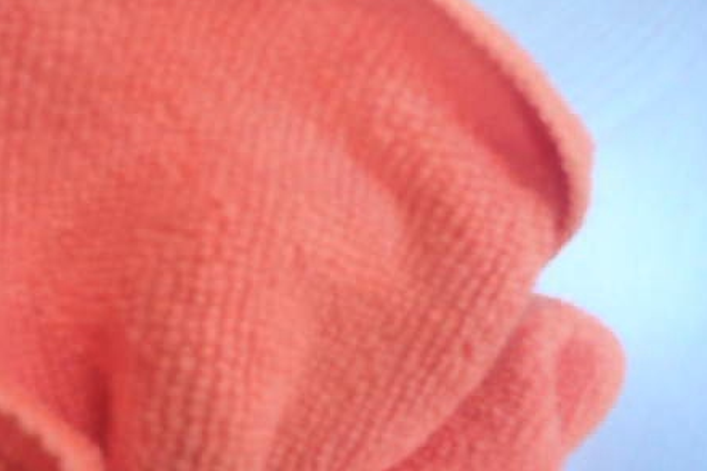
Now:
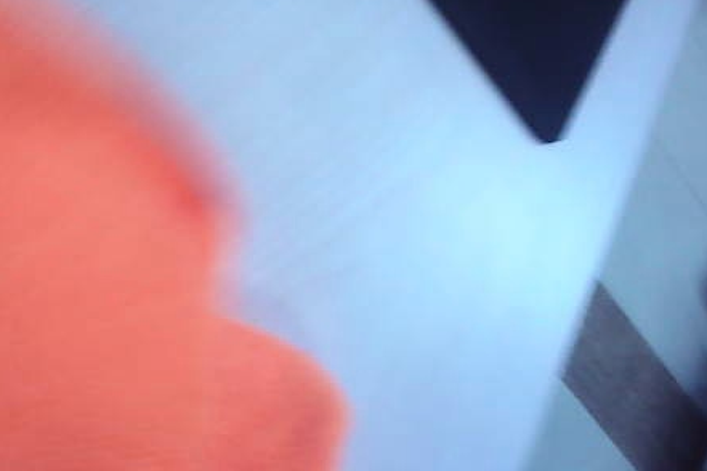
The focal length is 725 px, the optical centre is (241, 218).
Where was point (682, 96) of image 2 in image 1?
out of view
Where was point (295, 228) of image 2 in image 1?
hidden
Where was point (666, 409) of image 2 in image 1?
out of view
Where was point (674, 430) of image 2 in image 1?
out of view
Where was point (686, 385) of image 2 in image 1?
out of view
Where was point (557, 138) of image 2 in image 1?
out of view
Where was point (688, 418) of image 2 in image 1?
out of view
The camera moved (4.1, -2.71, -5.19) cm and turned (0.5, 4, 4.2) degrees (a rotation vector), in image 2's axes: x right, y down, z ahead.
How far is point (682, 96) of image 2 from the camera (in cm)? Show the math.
Match in image 1: out of view, so can't triangulate
Estimated depth ≈ 223.1 cm
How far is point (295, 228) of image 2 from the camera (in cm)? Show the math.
Match in image 1: hidden, so can't triangulate
Estimated depth ≈ 23.2 cm
